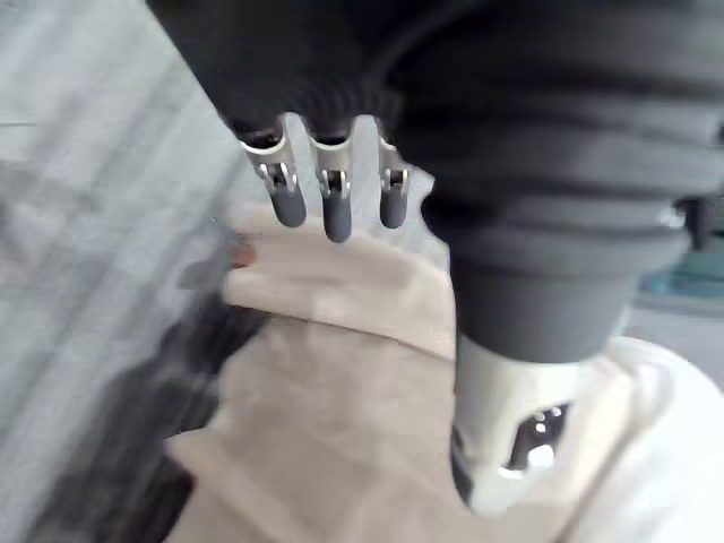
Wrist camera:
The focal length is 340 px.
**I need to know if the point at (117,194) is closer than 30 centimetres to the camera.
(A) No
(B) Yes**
A

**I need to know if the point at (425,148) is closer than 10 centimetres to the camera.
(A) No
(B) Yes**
B

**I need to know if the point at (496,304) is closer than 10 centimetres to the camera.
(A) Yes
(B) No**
A

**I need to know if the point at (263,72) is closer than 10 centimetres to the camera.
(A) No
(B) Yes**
B

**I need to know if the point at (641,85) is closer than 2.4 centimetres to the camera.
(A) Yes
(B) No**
B

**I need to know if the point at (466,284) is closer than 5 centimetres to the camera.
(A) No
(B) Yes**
A

